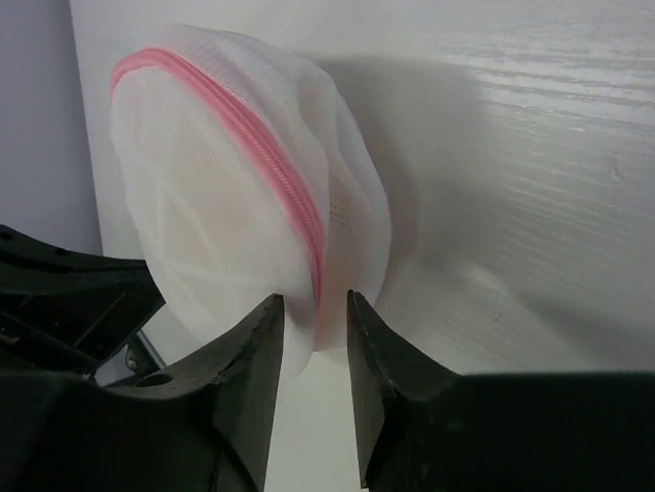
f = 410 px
more distant of pixel (x=399, y=11) / pixel (x=249, y=216) ... Pixel (x=399, y=11)
closer to camera (pixel (x=21, y=385) vs pixel (x=83, y=175)) ... Pixel (x=21, y=385)
dist pixel (x=542, y=350) to pixel (x=249, y=216) ... 11.6 cm
pixel (x=360, y=143) vs pixel (x=265, y=343) nearer ... Pixel (x=265, y=343)
measured distance pixel (x=83, y=175) to pixel (x=265, y=343) ... 69.3 cm
pixel (x=542, y=350) z distance from camera ... 14.7 cm
true distance pixel (x=399, y=11) to pixel (x=360, y=143) ... 5.6 cm
